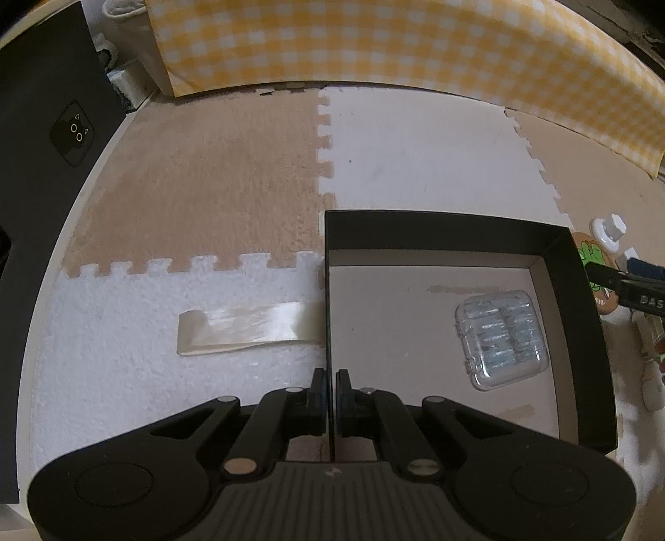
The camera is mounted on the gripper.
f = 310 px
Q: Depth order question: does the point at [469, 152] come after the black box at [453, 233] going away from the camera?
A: Yes.
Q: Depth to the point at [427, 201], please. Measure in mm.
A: 282 mm.
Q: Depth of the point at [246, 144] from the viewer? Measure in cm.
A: 31.4 cm.
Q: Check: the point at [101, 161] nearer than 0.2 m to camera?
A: No.
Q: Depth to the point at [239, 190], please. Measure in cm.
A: 28.4 cm.
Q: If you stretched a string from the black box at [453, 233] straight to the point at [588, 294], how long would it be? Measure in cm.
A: 11.9 cm.
